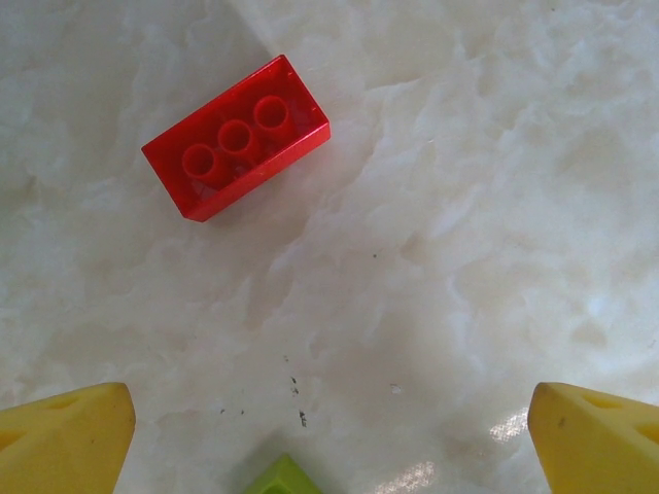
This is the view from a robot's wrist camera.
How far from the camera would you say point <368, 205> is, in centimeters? 16.8 cm
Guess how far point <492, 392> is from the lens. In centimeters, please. 16.4 cm
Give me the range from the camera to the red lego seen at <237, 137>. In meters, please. 0.154 m
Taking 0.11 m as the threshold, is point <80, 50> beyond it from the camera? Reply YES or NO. YES
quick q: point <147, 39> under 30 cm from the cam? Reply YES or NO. YES
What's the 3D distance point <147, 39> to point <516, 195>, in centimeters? 17.1 cm
